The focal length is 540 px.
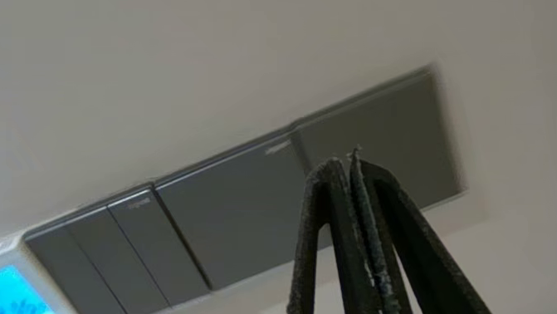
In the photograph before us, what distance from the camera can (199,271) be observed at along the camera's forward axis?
0.319 meters

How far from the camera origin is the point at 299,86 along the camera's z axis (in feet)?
0.944

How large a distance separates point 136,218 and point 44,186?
0.174ft

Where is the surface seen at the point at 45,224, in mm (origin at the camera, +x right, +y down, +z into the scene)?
(-134, 39, 304)

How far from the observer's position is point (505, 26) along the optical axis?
0.286 m

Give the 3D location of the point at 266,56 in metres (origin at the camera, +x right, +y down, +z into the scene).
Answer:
(-0.006, -0.051, 0.278)

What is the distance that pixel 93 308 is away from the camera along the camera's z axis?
12.79 inches

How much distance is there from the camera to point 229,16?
267 mm

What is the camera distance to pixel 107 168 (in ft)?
0.964

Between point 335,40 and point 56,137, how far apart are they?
154 mm

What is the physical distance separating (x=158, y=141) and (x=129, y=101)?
26mm

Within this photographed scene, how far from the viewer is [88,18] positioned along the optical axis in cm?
25.8

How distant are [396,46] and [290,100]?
0.062 m

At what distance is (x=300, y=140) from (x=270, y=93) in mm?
30

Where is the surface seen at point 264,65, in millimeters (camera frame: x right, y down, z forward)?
(-7, -47, 281)

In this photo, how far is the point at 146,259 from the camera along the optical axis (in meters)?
0.315

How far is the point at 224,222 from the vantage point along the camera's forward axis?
306 millimetres

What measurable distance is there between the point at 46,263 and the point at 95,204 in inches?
1.95
